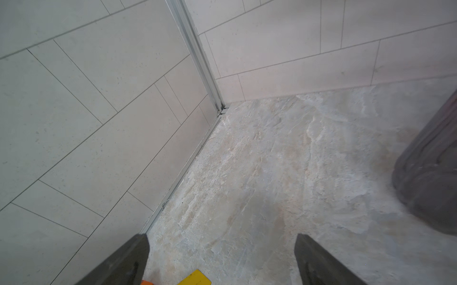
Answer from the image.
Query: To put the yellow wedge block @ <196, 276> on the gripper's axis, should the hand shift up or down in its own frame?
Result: down
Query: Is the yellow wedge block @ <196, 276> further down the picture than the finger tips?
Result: yes
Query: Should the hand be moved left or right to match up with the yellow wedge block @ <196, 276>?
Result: left
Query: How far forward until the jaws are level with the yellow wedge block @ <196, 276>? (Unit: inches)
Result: 2.2
